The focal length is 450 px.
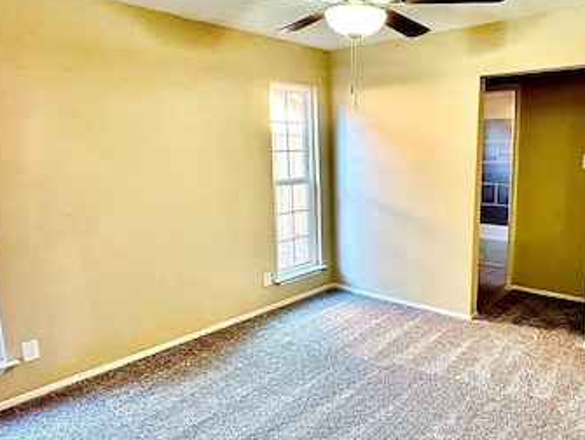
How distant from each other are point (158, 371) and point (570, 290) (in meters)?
3.67

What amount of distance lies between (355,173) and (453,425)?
2.57 m

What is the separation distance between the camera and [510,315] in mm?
3683

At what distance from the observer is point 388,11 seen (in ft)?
6.91

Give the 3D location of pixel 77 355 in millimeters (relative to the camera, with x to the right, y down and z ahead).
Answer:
(-1306, 860, 3186)

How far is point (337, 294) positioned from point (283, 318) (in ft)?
2.54

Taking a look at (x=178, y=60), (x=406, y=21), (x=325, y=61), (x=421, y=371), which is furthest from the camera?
(x=325, y=61)

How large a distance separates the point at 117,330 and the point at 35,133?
1352 millimetres

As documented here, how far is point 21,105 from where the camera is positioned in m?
2.87

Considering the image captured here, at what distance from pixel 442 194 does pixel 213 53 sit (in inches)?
84.5

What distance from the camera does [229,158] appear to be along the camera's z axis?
380 centimetres

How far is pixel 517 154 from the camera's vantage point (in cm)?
412

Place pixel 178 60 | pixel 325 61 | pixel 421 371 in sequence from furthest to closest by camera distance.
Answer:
1. pixel 325 61
2. pixel 178 60
3. pixel 421 371

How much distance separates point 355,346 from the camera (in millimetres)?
3301

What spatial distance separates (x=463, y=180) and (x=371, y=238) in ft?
3.68

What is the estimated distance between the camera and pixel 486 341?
321 cm

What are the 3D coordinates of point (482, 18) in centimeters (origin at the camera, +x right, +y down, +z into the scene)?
(140, -148, 305)

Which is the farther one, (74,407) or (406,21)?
(74,407)

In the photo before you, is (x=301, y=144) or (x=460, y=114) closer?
(x=460, y=114)

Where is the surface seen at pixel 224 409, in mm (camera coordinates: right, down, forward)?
(-347, 1073, 2672)

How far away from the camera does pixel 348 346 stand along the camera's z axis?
3.31 m

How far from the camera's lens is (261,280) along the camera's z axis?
4.12 meters

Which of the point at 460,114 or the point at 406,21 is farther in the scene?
the point at 460,114
